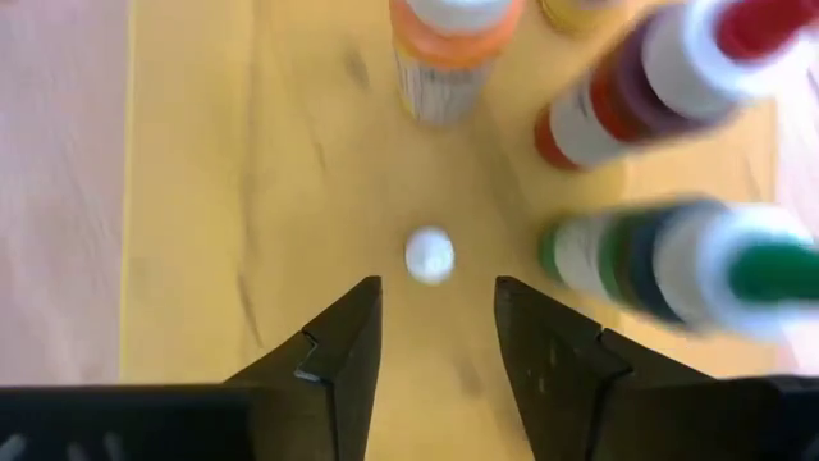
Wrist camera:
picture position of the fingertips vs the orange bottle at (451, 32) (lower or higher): lower
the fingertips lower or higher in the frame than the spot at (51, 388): higher
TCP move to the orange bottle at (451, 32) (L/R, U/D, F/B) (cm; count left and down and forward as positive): +0, -6, +1
